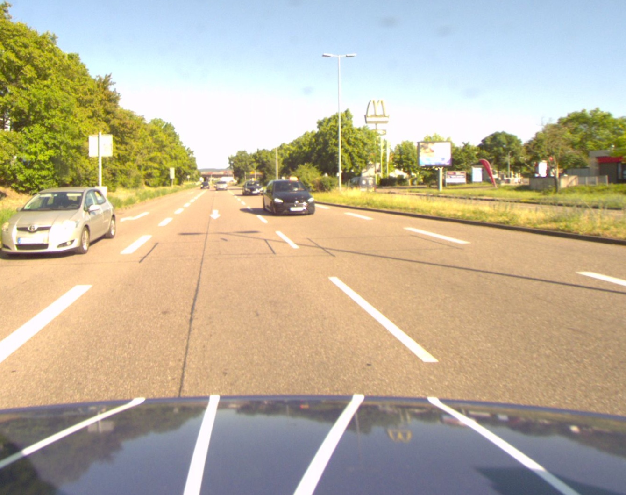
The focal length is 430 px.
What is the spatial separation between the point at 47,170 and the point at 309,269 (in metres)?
21.2

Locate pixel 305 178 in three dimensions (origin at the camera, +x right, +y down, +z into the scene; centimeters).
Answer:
(-83, -548, 3446)

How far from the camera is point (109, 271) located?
300 inches

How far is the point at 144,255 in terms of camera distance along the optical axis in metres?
9.14

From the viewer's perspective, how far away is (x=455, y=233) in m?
13.2

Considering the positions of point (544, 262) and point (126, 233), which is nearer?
point (544, 262)

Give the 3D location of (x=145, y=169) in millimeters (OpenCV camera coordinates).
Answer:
(-24865, -11208, 58351)

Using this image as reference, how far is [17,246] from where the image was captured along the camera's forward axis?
7.64m

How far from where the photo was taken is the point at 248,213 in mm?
19960

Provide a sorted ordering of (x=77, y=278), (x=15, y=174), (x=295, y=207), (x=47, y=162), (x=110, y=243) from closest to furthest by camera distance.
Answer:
(x=77, y=278)
(x=110, y=243)
(x=295, y=207)
(x=15, y=174)
(x=47, y=162)

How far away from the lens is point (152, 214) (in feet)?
67.5

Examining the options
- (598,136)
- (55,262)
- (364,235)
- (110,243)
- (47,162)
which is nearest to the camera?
(55,262)

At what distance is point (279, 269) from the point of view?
26.4 ft

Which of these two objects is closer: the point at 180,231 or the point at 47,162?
the point at 180,231

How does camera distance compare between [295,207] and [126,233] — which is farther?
[295,207]

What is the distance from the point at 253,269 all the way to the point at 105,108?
35.4 meters

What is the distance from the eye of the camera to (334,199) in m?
25.3

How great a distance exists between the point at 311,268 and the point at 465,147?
61.4 metres

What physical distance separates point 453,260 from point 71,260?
800 cm

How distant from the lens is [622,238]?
11012 mm

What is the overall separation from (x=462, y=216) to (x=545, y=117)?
27898mm

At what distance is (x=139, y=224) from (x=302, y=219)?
6474mm

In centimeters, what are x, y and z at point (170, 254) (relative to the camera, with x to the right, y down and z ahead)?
(-334, 19, 951)
